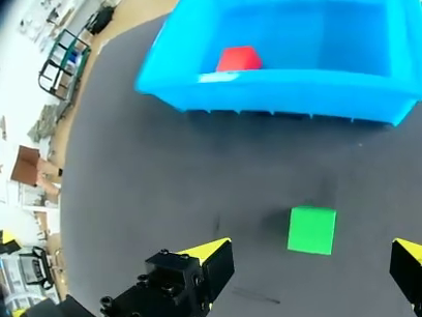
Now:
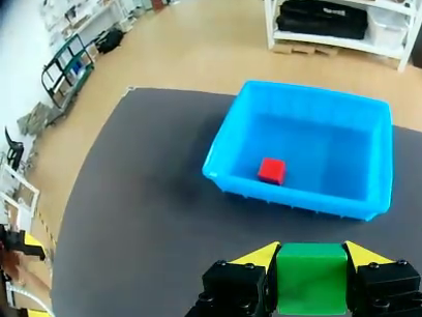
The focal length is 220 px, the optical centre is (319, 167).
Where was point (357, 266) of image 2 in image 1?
on the gripper
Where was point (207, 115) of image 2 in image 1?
hidden
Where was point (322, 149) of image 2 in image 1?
[315, 29]
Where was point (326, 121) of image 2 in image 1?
out of view
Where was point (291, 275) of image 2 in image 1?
moved
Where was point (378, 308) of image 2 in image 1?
on the gripper
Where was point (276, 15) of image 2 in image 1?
out of view
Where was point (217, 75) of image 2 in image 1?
hidden
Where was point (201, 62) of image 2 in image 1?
hidden
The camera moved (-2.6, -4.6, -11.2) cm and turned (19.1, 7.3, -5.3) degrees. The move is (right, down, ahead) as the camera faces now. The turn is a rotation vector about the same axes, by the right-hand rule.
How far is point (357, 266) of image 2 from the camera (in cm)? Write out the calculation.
Match in image 1: it moves with the camera, so can't triangulate
Estimated depth ≈ 8.6 cm
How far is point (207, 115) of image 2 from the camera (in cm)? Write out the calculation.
Match in image 1: hidden, so can't triangulate
Estimated depth ≈ 37.9 cm
